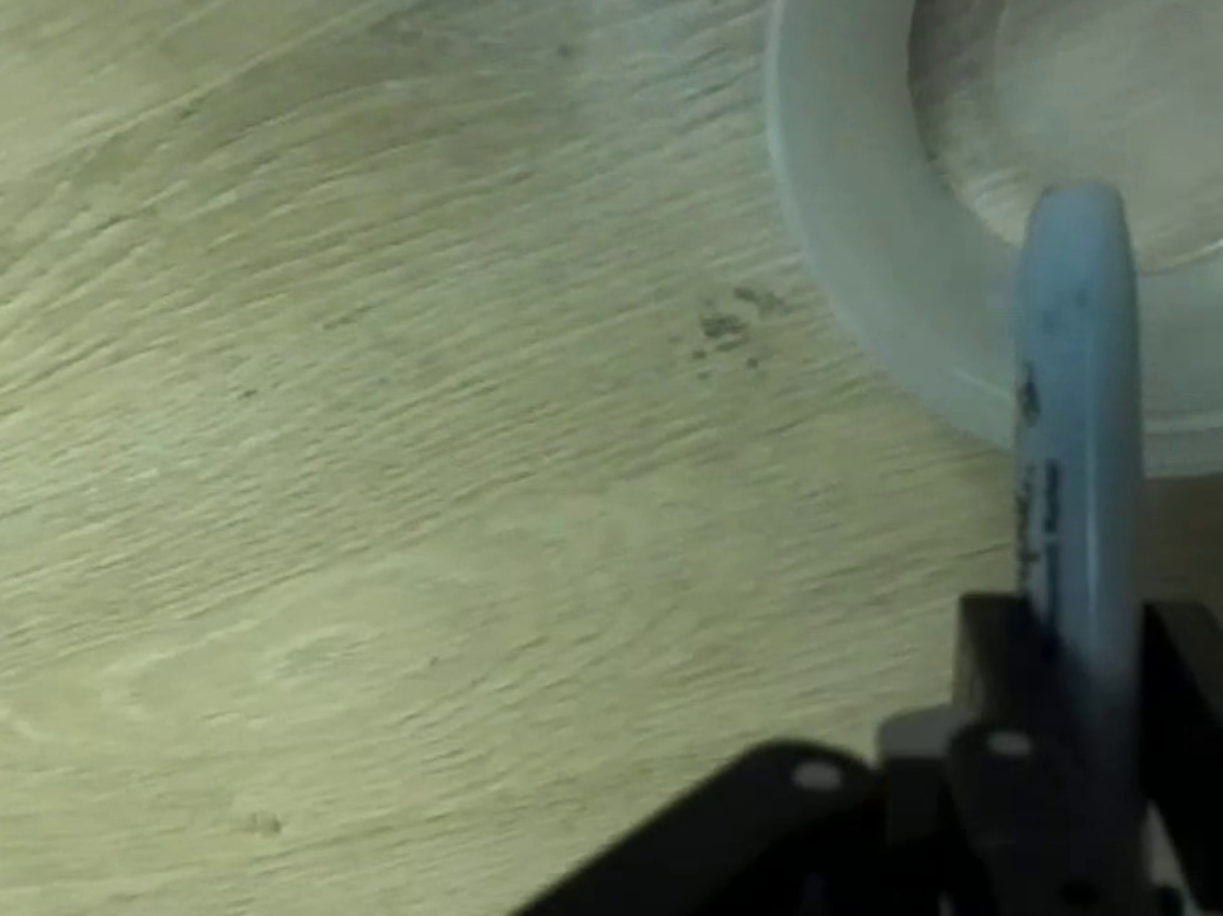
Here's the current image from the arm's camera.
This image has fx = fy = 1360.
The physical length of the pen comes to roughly 6.6 centimeters.
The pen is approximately 1.5 centimeters in width.
